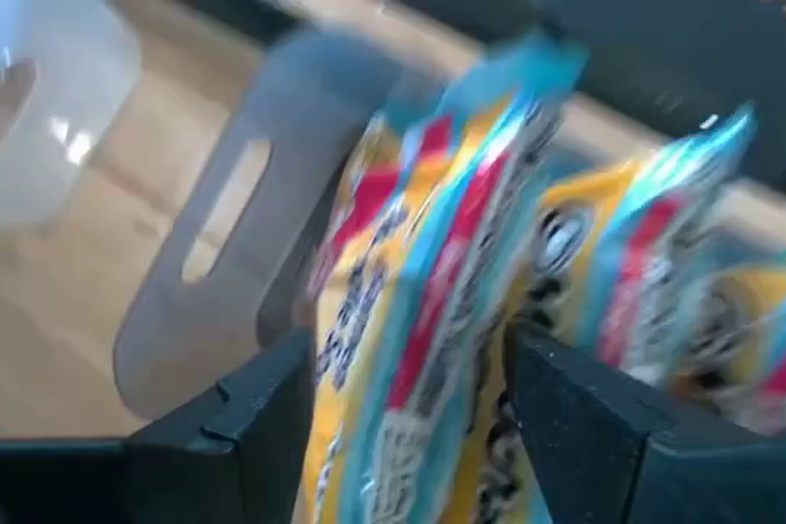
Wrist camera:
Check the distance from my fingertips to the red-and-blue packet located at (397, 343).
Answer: 5mm
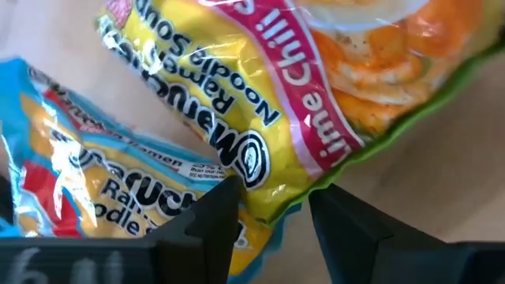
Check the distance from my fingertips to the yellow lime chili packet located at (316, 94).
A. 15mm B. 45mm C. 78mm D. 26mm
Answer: B
